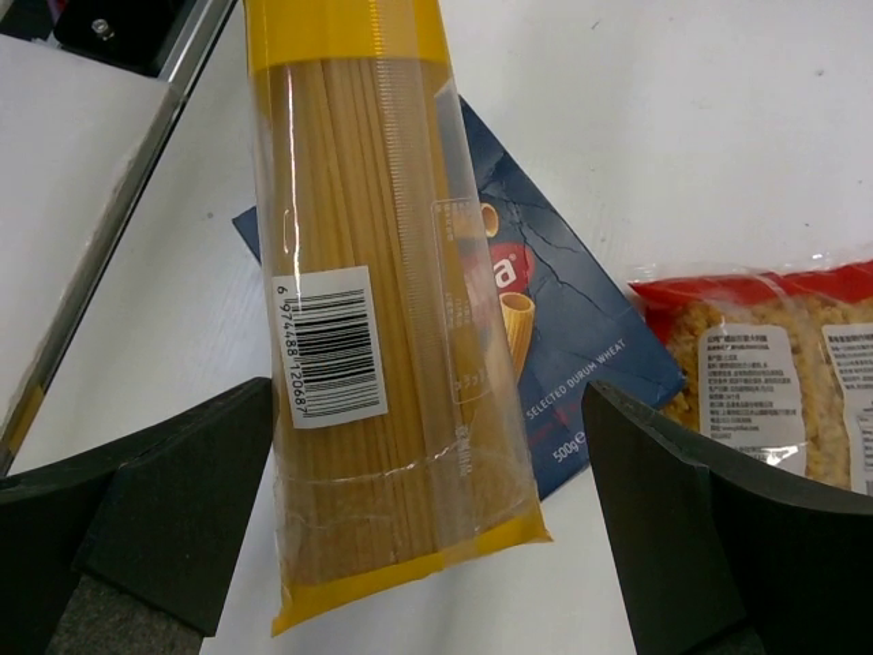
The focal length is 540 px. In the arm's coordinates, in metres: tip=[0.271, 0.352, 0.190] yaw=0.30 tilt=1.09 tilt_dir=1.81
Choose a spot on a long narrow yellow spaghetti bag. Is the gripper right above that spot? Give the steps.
Long narrow yellow spaghetti bag: at (404, 460)
Going straight down, the gripper lands at: (427, 392)
Error right in the image: about -0.007 m
Error up in the image: about -0.018 m
Image right, in the arm's axes = (cos(yaw), sin(yaw)) = (cos(0.30), sin(0.30)) = (0.955, 0.296)
Image up, in the arm's axes = (-sin(yaw), cos(yaw)) = (-0.296, 0.955)
Move = error right * image right + error up * image up = -0.007 * (0.955, 0.296) + (-0.018) * (-0.296, 0.955) = (-0.001, -0.019) m
Target = tip + move = (0.271, 0.352) + (-0.001, -0.019) = (0.270, 0.333) m
Distance to move = sqrt((-0.001)^2 + (-0.019)^2) = 0.019 m
Lined up (within 0.02 m)? 0.019 < 0.02, so yes
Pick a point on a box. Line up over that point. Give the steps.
Box: at (589, 335)
Going straight down, the gripper lands at: (427, 392)
Error right in the image: about 0.085 m
Error up in the image: about 0.038 m
Image right, in the arm's axes = (cos(yaw), sin(yaw)) = (cos(0.30), sin(0.30)) = (0.955, 0.296)
Image up, in the arm's axes = (-sin(yaw), cos(yaw)) = (-0.296, 0.955)
Move = error right * image right + error up * image up = 0.085 * (0.955, 0.296) + 0.038 * (-0.296, 0.955) = (0.070, 0.061) m
Target = tip + move = (0.271, 0.352) + (0.070, 0.061) = (0.341, 0.413) m
Distance to move = sqrt(0.070^2 + 0.061^2) = 0.093 m
Lined up to begin with (within 0.02 m)? 0.093 >= 0.02, so no
